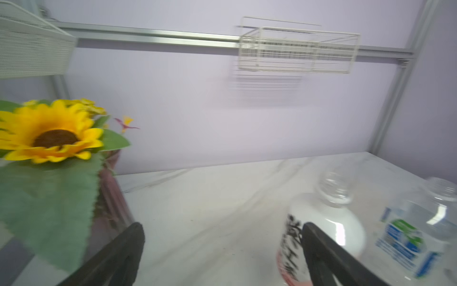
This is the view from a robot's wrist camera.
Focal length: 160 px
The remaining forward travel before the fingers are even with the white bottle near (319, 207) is 2.0 inches.
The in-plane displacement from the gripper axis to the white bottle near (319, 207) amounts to 3.7 inches to the right and 1.5 inches down.
